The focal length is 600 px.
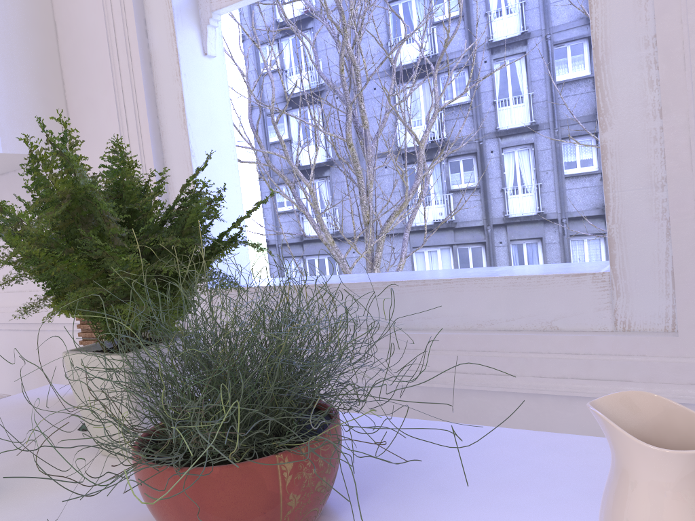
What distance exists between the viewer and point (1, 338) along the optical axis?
2.19m

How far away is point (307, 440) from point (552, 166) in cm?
404

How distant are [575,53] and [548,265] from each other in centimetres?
339

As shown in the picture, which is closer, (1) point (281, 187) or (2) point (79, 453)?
(2) point (79, 453)

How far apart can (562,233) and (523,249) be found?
0.31 m

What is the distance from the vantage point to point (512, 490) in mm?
696

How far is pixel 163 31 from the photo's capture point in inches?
63.7

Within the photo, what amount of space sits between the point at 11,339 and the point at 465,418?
67.3 inches

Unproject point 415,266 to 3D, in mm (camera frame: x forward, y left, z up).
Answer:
(4984, -565, -53)

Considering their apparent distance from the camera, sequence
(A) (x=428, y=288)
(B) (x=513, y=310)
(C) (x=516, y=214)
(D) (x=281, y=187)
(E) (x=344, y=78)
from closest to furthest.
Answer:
(B) (x=513, y=310) → (A) (x=428, y=288) → (E) (x=344, y=78) → (C) (x=516, y=214) → (D) (x=281, y=187)

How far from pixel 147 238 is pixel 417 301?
2.04ft

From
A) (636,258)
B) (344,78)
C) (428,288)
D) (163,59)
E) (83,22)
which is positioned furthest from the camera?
(344,78)

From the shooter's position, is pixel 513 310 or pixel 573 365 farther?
pixel 513 310

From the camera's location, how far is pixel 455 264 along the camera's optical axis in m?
4.79

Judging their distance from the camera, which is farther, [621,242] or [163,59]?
[163,59]

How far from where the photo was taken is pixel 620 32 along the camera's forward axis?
1.03m

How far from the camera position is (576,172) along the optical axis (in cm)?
422

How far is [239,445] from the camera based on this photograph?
0.58 m

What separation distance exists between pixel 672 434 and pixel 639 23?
0.77m

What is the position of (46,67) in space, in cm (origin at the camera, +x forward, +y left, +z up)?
(177, 89, 57)

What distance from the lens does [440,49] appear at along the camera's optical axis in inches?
183

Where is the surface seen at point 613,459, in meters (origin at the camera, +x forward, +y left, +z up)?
(0.50, -0.22, -0.16)

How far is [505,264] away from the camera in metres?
4.58
